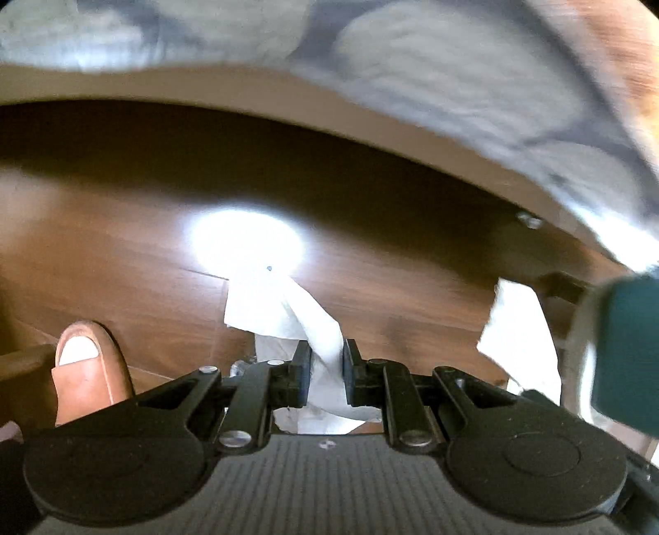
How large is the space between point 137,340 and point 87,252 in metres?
0.14

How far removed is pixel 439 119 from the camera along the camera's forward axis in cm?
13.1

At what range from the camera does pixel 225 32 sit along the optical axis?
0.285ft

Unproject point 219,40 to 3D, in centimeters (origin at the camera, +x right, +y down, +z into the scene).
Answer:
(-4.3, -9.3, 9.1)

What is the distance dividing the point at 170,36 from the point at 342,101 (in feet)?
0.28

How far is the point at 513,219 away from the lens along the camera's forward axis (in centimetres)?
44.5

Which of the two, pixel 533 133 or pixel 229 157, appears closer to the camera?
pixel 533 133

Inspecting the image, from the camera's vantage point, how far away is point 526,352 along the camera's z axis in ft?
0.48

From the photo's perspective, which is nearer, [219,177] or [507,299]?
[507,299]

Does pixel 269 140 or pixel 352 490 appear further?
pixel 269 140

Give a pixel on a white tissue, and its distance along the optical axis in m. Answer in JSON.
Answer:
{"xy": [288, 317], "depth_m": 0.146}

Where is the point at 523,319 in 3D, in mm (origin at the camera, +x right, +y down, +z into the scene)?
(107, 25, 146)

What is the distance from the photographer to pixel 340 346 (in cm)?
13.2

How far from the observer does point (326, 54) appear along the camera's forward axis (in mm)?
99

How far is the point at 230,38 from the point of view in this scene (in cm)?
9.1

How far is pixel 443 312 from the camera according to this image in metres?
0.42

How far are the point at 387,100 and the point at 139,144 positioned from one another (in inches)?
13.96

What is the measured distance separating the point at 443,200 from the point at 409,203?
57 millimetres
